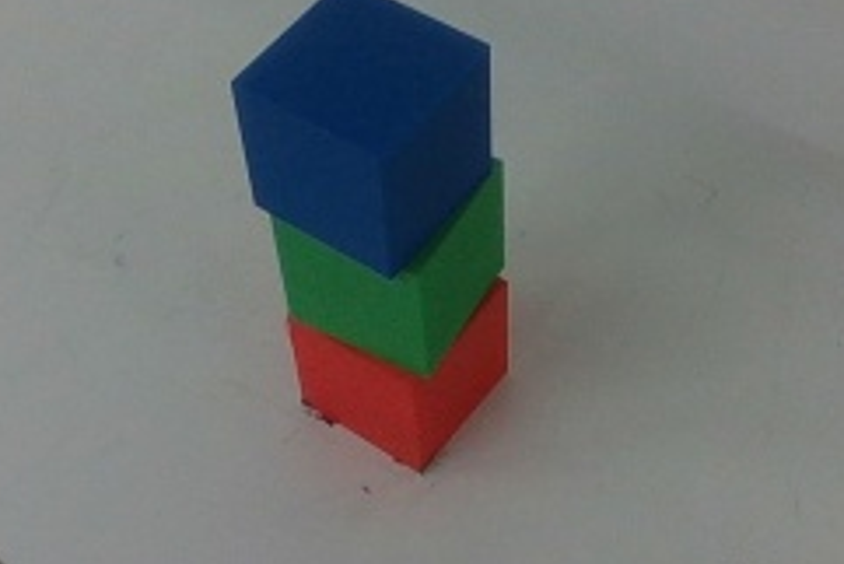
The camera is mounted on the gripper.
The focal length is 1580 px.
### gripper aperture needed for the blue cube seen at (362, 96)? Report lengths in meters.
Roughly 0.074 m.

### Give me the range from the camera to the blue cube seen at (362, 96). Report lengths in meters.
Somewhere near 0.415 m.

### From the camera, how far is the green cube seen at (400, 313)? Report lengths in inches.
I'd estimate 18.1 in.

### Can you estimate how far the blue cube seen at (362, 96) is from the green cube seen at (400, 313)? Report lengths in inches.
Close to 2.9 in.

